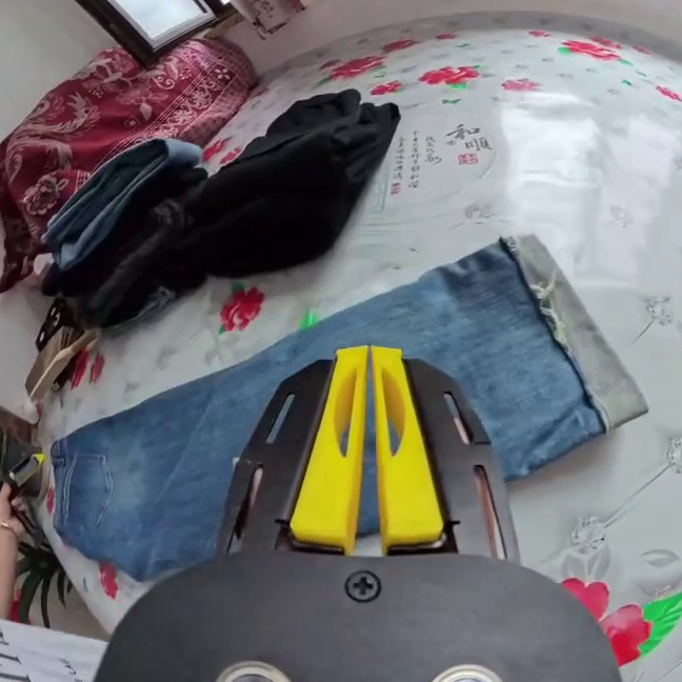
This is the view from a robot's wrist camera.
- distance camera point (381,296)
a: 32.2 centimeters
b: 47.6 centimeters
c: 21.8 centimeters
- a
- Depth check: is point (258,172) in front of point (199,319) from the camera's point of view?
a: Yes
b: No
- a
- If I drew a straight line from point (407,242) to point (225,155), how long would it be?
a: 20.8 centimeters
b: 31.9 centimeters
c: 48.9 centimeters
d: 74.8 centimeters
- d
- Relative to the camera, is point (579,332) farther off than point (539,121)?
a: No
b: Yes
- a
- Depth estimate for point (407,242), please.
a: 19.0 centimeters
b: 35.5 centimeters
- b
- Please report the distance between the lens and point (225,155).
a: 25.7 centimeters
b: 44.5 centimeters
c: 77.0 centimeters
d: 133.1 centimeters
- c
